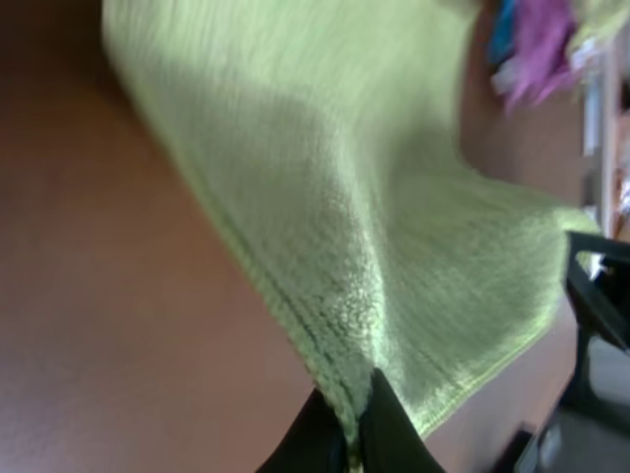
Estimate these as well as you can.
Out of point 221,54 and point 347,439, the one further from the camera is point 221,54.
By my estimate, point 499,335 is 18 cm from the camera.
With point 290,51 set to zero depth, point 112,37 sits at -7 cm.
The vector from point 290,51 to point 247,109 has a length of 5 cm.
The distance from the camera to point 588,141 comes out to 87 cm.
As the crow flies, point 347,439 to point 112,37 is 17 cm.
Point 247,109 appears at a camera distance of 21 cm.
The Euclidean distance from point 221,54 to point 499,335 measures 18 cm.
